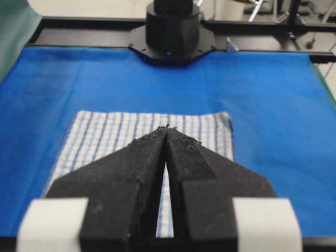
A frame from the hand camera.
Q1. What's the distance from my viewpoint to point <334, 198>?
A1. Close to 3.5 inches.

